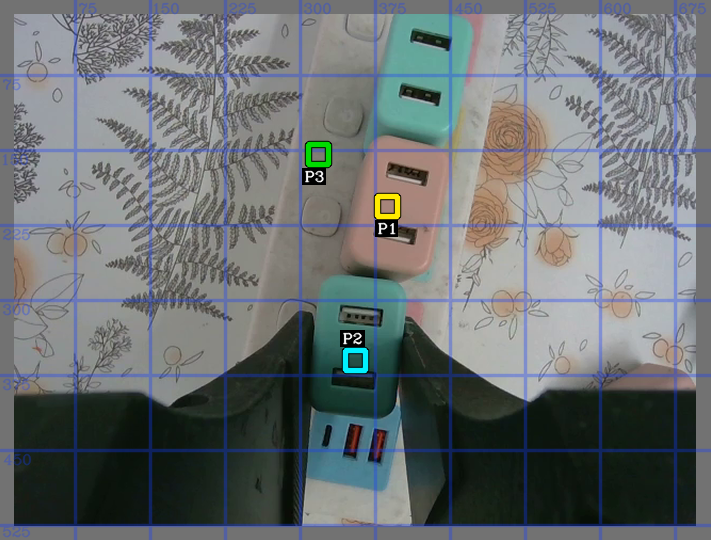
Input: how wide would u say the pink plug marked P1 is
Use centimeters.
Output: around 2.6cm
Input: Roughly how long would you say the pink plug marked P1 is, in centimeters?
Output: around 4.1cm
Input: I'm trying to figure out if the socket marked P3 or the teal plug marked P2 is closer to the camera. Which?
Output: the teal plug
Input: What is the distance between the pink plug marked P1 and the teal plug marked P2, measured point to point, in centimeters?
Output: around 4.6cm
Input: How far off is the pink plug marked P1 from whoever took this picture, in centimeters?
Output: around 12.3cm
